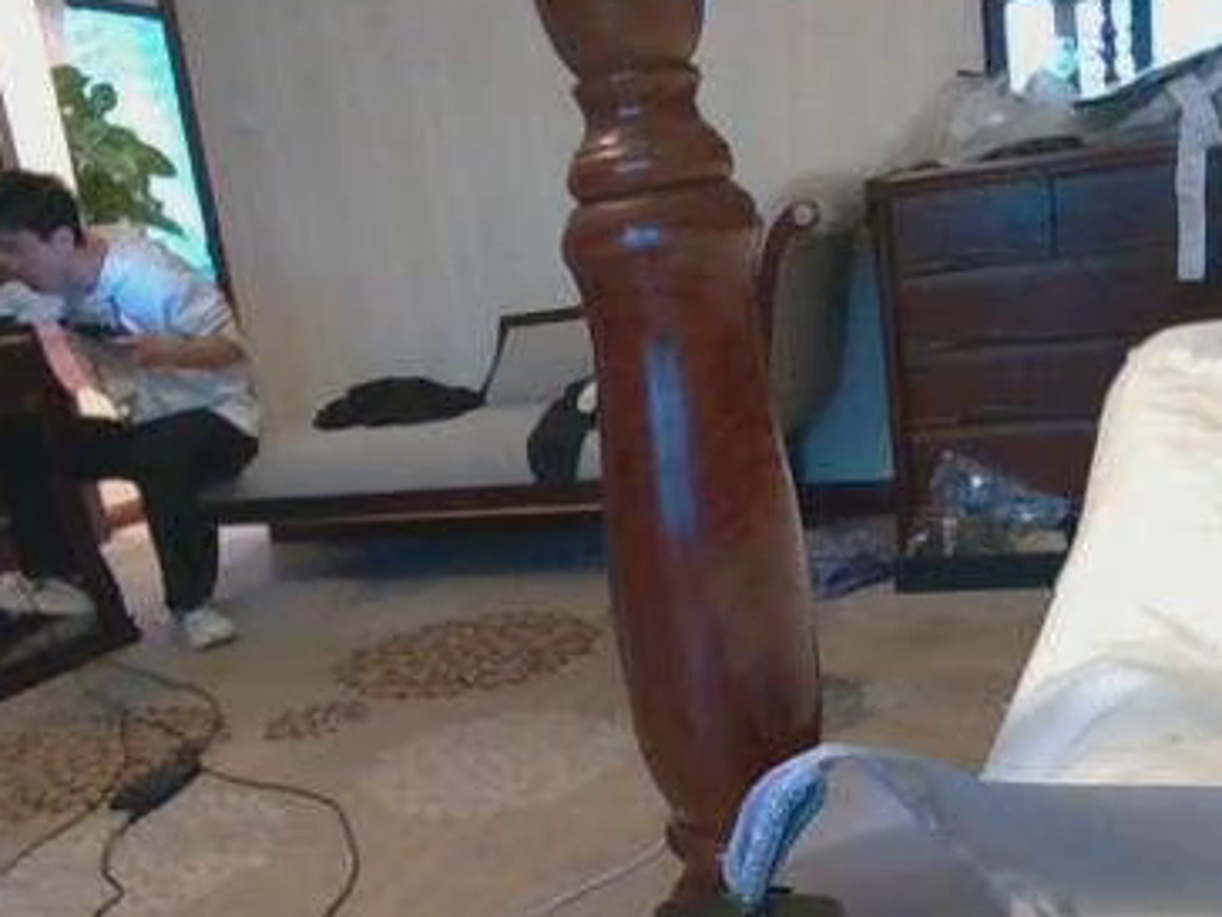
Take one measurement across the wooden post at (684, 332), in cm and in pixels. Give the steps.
Actual size ≈ 7.2 cm
Opposite edges: (596, 345), (753, 323)
Size in the image = √((753 - 596)² + (345 - 323)²) = 159 px
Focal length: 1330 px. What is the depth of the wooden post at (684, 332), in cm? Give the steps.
Depth = focal length × actual size / size in the image = 1330 × 7.2 / 159 = 60.2 cm
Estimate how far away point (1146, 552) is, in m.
0.710
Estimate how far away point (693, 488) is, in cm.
60.5
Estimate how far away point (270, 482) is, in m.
3.454
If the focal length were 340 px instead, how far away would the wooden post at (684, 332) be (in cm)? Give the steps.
Depth = focal length × actual size / size in the image = 340 × 7.2 / 159 = 15.4 cm
